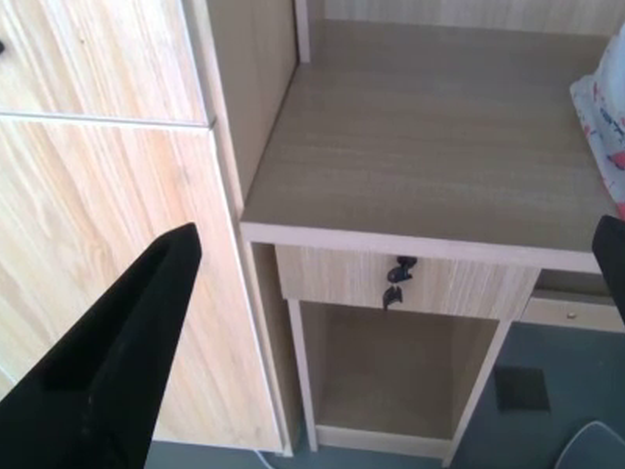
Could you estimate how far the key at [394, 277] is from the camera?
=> About 54.5 cm.
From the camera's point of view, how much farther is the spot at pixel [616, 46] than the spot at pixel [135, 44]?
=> Close to 14.7 cm.
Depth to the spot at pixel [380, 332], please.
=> Maybe 110.5 cm.
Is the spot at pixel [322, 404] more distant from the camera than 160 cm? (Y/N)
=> N
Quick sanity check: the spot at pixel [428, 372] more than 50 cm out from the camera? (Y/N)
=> Y
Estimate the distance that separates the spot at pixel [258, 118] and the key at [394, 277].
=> It's about 23.2 cm.
